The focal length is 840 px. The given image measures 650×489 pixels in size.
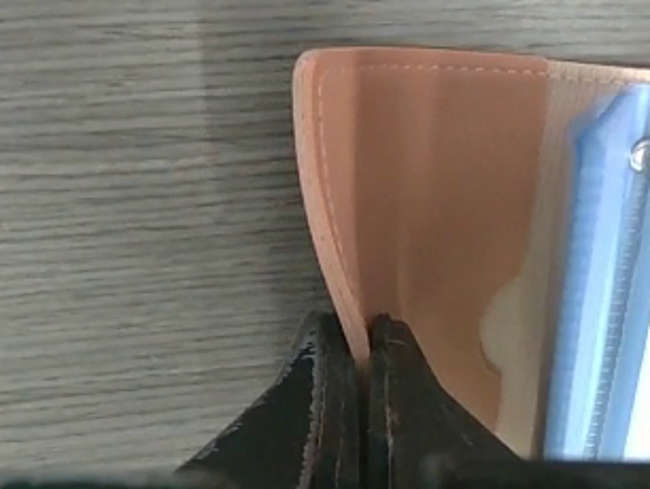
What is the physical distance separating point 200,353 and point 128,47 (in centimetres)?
5.6

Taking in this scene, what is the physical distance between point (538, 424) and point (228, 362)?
0.062 meters

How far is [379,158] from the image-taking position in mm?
146

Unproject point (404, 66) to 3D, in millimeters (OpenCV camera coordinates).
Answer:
(14, -31, 144)

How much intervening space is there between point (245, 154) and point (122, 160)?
0.021 meters

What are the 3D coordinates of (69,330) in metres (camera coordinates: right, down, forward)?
(-0.046, 0.015, 0.153)

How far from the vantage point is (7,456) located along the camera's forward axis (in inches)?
6.24

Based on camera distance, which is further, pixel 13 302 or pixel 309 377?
pixel 13 302

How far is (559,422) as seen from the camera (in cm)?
16.1

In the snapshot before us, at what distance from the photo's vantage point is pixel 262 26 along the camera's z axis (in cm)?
14.0

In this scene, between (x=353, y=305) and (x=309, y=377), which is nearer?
(x=309, y=377)

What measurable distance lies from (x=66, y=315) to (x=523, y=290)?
84mm

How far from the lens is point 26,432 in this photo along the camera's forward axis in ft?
0.518

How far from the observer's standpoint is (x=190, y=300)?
15.4cm

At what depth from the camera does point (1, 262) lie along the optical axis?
147mm

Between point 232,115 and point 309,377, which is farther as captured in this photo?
point 232,115

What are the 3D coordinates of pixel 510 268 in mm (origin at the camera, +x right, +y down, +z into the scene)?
(35, 5, 155)

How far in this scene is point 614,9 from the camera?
14.7 cm

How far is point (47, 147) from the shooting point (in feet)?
0.467

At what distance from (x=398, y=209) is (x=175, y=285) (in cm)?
4.2

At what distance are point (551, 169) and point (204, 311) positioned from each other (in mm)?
69
